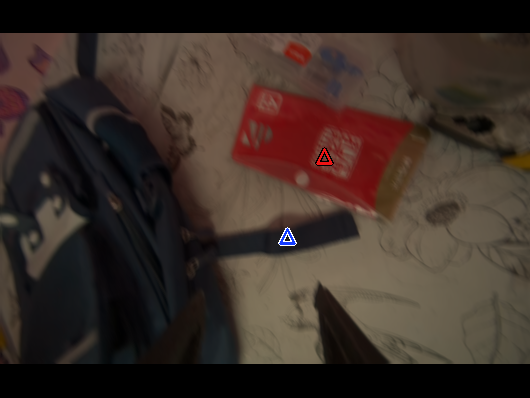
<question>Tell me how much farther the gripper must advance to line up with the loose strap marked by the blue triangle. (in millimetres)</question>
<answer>approximately 81 millimeters</answer>
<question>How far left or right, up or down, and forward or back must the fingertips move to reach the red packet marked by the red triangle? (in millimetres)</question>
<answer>right by 62 millimeters, up by 38 millimeters, forward by 107 millimeters</answer>
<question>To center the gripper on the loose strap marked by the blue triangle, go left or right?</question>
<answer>right</answer>
